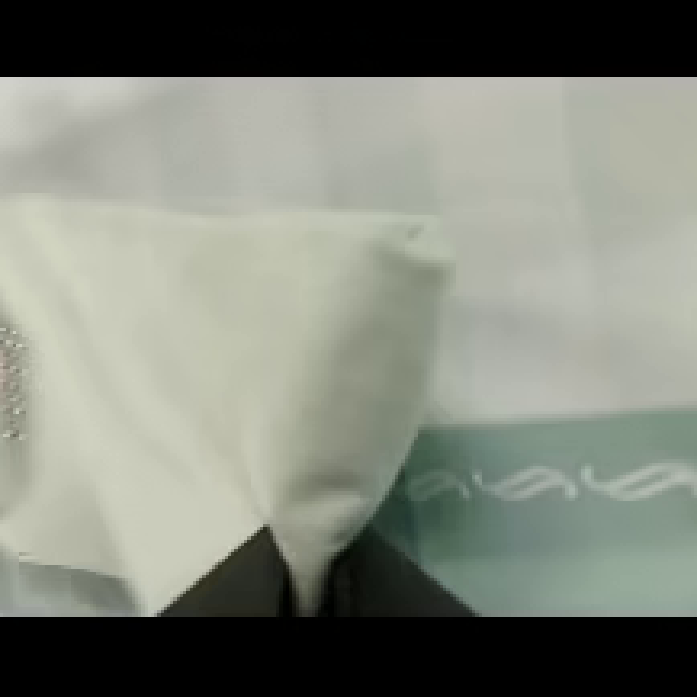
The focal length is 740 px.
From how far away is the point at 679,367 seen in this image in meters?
0.182

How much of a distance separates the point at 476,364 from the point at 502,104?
0.069 meters

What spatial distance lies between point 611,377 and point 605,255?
0.104 ft

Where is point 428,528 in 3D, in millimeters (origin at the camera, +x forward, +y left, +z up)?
(226, -25, -56)

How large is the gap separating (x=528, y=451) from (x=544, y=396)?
0.017 m

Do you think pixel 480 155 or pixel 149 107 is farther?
pixel 149 107

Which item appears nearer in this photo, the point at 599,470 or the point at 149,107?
the point at 599,470

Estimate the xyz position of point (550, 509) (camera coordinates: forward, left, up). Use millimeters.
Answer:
(209, -57, -45)

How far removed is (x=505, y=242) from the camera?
197 mm

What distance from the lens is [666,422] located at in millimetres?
186

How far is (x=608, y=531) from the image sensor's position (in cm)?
20.0

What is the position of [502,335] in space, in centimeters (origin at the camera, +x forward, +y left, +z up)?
(20.6, -4.2, 0.3)

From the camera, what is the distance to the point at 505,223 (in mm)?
196

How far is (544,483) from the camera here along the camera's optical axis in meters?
0.208

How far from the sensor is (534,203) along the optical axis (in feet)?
0.623

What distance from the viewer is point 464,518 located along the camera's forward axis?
8.60 inches

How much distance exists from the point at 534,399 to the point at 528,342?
1.7cm

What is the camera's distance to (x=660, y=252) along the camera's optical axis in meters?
0.177

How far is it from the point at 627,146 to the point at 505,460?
0.088 metres

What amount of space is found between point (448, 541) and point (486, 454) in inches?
1.25
